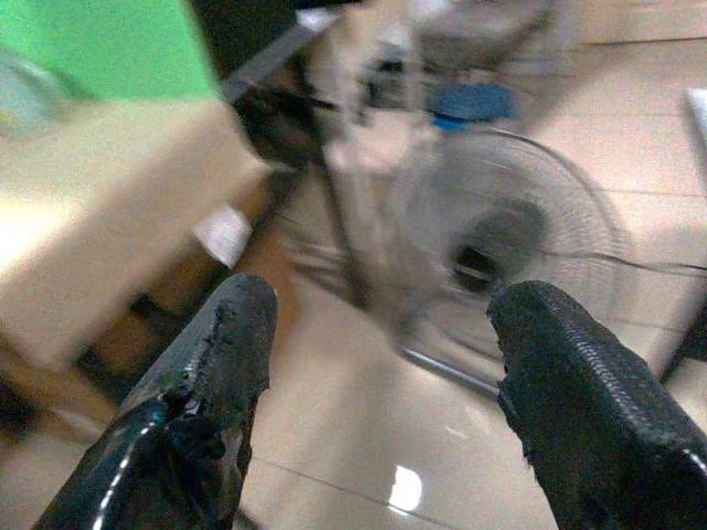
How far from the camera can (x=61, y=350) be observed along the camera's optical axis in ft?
1.185

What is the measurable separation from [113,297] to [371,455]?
0.604 metres

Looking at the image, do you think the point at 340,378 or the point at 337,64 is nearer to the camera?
the point at 337,64

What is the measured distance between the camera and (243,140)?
52.3 centimetres

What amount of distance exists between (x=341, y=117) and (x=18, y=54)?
0.495 metres

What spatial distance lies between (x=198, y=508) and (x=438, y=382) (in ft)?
2.914

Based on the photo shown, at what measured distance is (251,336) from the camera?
3.24 inches

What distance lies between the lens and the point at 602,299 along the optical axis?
2.088ft

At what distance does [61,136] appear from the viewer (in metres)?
0.500

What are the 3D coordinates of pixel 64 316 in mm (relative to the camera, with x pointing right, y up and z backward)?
(-237, -45, -360)

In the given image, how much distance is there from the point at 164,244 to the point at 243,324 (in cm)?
39.9

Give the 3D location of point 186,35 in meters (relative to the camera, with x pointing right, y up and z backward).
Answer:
(-0.169, 0.226, -0.441)

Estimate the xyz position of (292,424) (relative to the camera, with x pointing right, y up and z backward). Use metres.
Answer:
(-0.128, -0.333, -0.908)

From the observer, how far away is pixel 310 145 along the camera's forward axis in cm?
80.8

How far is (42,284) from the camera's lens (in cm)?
34.0

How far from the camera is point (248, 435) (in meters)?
0.077

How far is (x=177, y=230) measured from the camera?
17.84 inches

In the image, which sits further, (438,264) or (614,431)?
(438,264)

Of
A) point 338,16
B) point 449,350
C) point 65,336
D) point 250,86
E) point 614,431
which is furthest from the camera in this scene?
point 449,350

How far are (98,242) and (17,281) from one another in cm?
6.9

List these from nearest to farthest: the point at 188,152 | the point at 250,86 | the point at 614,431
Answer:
the point at 614,431
the point at 188,152
the point at 250,86

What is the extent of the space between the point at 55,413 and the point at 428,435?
667 millimetres
